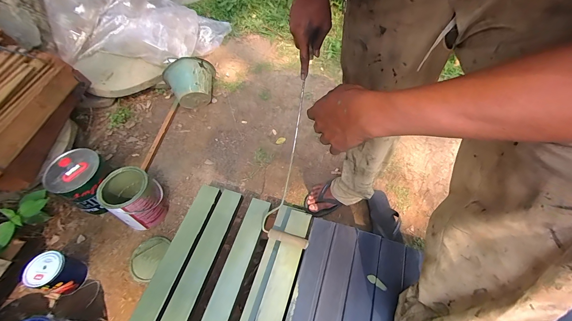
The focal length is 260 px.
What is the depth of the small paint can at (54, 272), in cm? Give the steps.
Edges: (24, 267), (85, 280)
Physical span ≈ 20.4 cm
Apparent span = √((85 - 24)² + (280 - 267)²) = 62 px
Depth = focal length × physical span / apparent span = 260 × 20.4 / 62 = 85.5 cm
